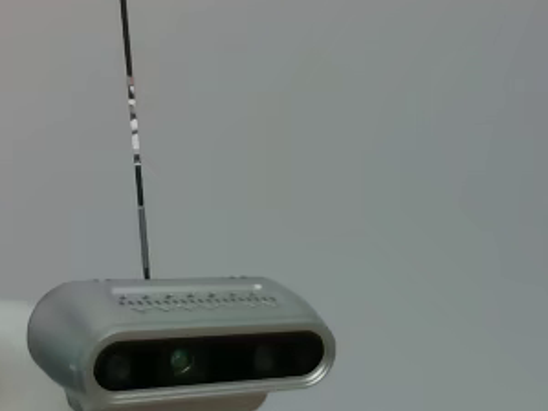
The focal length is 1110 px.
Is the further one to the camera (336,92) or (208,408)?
(336,92)

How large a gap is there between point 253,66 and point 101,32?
0.105 m

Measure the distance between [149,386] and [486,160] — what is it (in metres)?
0.532

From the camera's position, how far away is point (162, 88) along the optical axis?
31.38 inches

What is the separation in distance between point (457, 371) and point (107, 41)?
0.363 meters

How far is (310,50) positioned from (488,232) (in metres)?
0.195

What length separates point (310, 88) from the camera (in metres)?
0.811

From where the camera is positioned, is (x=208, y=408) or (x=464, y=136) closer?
(x=208, y=408)

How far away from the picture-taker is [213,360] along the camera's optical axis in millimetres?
360

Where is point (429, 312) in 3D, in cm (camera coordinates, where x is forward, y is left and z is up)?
(85.6, -12.1, -8.3)

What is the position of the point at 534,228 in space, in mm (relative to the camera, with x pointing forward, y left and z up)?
(853, -202, -17)

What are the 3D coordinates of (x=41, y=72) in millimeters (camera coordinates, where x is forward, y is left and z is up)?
(784, 156, 89)

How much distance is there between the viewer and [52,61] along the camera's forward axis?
78.4cm

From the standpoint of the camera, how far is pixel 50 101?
2.587 ft

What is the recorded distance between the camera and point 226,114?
2.645ft

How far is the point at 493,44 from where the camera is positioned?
823 mm

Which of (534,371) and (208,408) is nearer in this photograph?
(208,408)

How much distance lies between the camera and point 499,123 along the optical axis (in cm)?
83.4

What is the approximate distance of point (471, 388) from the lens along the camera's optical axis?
2.864 ft

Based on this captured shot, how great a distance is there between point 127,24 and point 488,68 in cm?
26.1

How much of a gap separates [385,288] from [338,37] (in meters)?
0.192
